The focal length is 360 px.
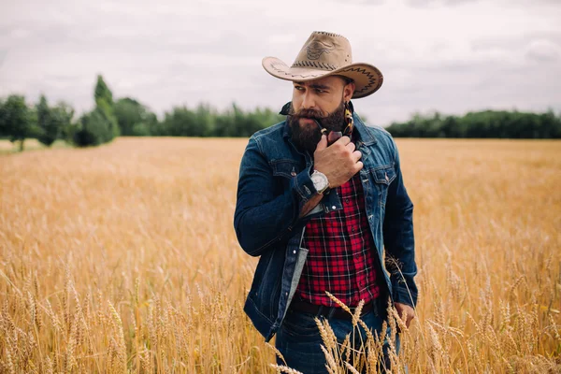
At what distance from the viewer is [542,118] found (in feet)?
165

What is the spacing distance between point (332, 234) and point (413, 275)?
1.99 ft

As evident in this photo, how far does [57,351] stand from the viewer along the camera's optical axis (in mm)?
1812

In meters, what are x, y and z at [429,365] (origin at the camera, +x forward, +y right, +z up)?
(1.60, 0.66, -0.79)

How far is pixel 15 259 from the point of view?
3.21 meters

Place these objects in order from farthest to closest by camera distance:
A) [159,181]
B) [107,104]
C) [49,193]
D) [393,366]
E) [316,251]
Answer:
1. [107,104]
2. [159,181]
3. [49,193]
4. [316,251]
5. [393,366]

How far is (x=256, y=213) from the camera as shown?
5.12 ft

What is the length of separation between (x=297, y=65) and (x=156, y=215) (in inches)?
179

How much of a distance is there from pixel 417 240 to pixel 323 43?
129 inches

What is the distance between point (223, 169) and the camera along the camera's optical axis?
1191cm

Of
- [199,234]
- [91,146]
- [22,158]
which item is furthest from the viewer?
[91,146]

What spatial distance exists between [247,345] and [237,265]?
3.51 feet

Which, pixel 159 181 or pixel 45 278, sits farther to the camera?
pixel 159 181

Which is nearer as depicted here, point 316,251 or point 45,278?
point 316,251

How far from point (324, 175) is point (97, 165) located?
13.1m

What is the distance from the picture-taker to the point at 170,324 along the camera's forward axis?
2.16 meters

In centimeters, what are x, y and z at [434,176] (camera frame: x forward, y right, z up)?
(1068, 455, 32)

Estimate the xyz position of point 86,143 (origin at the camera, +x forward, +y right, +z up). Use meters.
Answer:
(33.84, -18.17, 4.07)

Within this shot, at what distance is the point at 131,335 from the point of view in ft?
8.37

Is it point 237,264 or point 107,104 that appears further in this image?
point 107,104

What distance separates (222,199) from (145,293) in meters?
3.69

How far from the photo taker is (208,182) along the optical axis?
30.5 feet

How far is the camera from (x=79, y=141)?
3369 centimetres
